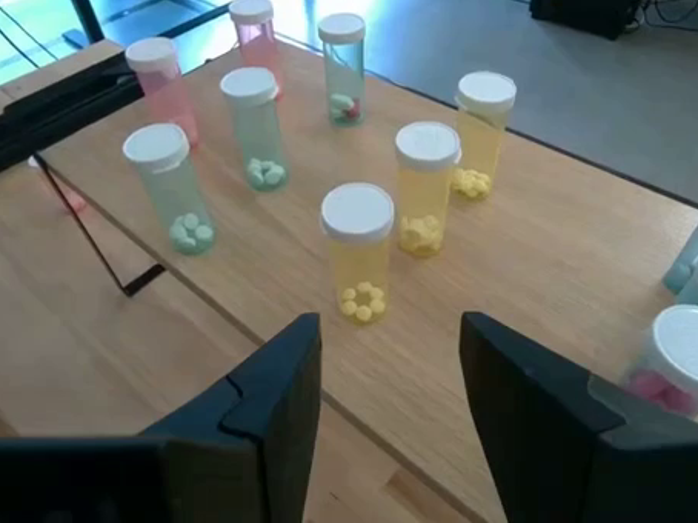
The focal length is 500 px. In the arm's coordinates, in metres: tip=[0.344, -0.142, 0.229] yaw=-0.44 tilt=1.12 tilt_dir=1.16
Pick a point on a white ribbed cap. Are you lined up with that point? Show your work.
White ribbed cap: pixel (357, 206)
Spot straight below the gripper: (399, 479)
Offset right in the image ~ -0.010 m
Offset up in the image ~ 0.073 m
Image right, in the arm's axes = (cos(yaw), sin(yaw)) = (cos(-0.44), sin(-0.44)) = (0.905, -0.426)
Image up, in the arm's axes = (-sin(yaw), cos(yaw)) = (0.426, 0.905)
Move = offset right * image right + offset up * image up = -0.010 * (0.905, -0.426) + 0.073 * (0.426, 0.905) = (0.022, 0.070) m
Target = tip + move = (0.344, -0.142) + (0.022, 0.070) = (0.366, -0.072) m
Length of the move = sqrt(0.022**2 + 0.070**2) = 0.073 m
Lined up (within 0.02 m)? 0.073 >= 0.02, so no
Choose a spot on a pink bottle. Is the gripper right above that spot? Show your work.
Pink bottle: pixel (151, 54)
Spot straight below the gripper: (399, 479)
Offset right in the image ~ -0.118 m
Offset up in the image ~ 0.195 m
Image right, in the arm's axes = (cos(yaw), sin(yaw)) = (cos(-0.44), sin(-0.44)) = (0.905, -0.426)
Image up, in the arm's axes = (-sin(yaw), cos(yaw)) = (0.426, 0.905)
Move = offset right * image right + offset up * image up = -0.118 * (0.905, -0.426) + 0.195 * (0.426, 0.905) = (-0.024, 0.227) m
Target = tip + move = (0.344, -0.142) + (-0.024, 0.227) = (0.320, 0.085) m
Length of the move = sqrt((-0.024)**2 + 0.227**2) = 0.228 m
Lined up (within 0.02 m)? 0.228 >= 0.02, so no
